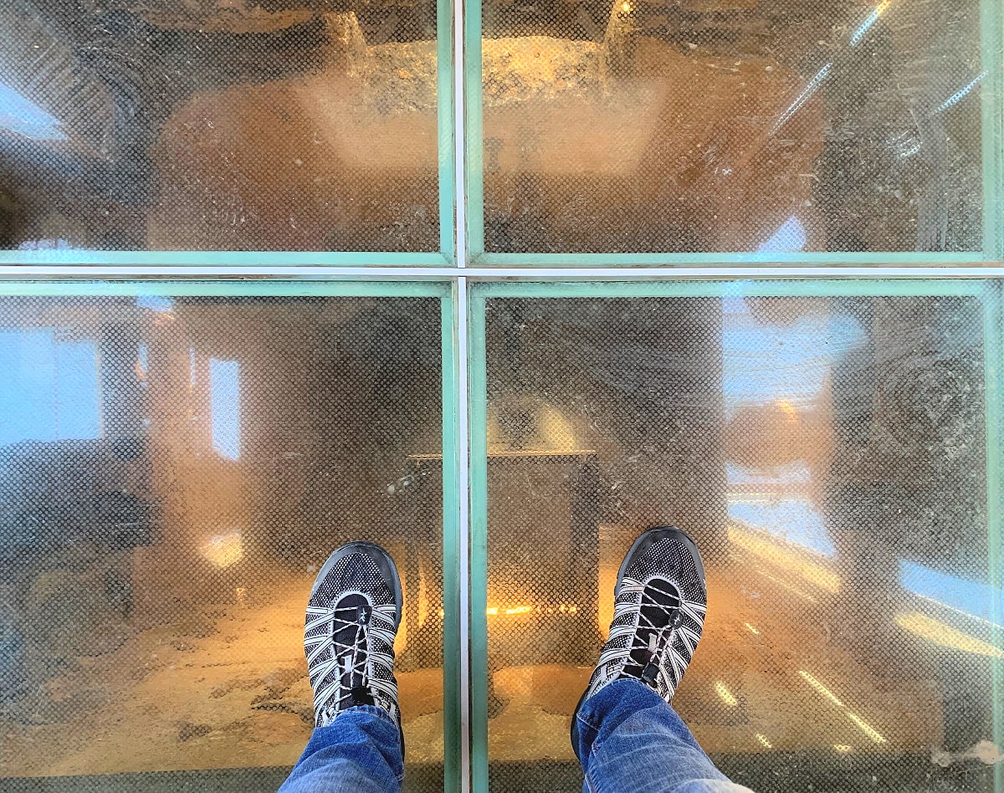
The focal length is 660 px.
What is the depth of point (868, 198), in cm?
76.2
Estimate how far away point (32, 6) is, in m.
0.732
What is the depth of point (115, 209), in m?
0.732
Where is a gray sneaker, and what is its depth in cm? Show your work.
Position in the image: (653, 616)
Opposite edges: (577, 749), (682, 532)
Apparent size = sqrt((682 - 577)^2 + (749 - 532)^2) = 241 px
Actual size ≈ 27.0 cm
Distance from the camera = focal length * actual size / apparent size = 660 * 27.0 / 241 = 73.9 cm
